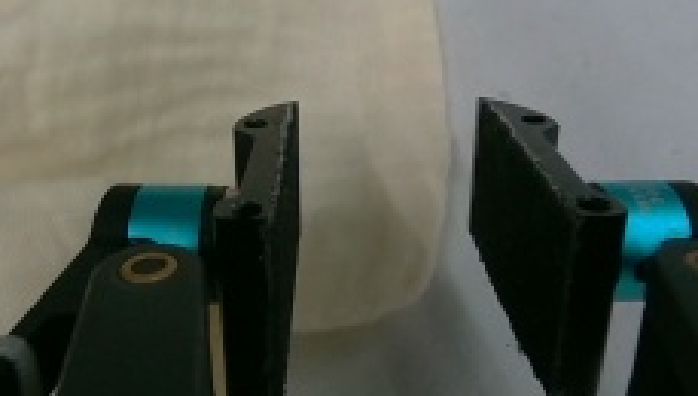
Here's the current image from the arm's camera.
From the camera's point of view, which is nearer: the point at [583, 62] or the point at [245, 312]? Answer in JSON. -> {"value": "point at [245, 312]"}
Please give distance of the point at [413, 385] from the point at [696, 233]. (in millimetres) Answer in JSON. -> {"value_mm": 54}
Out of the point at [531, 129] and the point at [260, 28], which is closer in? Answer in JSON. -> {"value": "point at [531, 129]"}
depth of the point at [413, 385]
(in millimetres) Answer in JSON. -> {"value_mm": 115}
